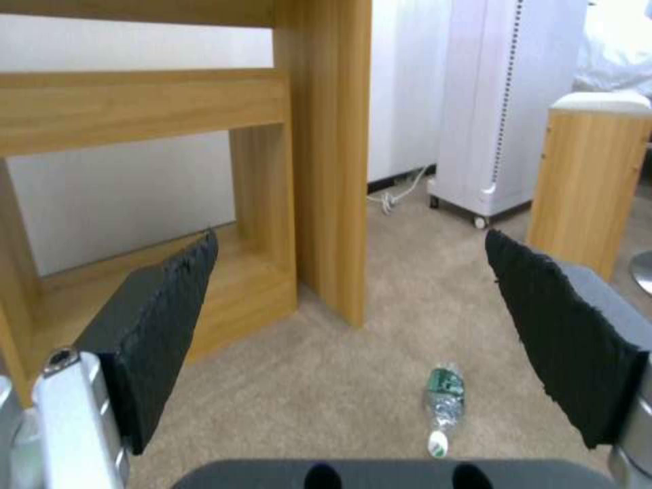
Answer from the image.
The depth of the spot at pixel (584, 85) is 183.6 cm.
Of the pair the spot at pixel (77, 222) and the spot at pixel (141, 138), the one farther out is the spot at pixel (77, 222).
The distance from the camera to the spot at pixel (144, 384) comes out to 7.4 cm.
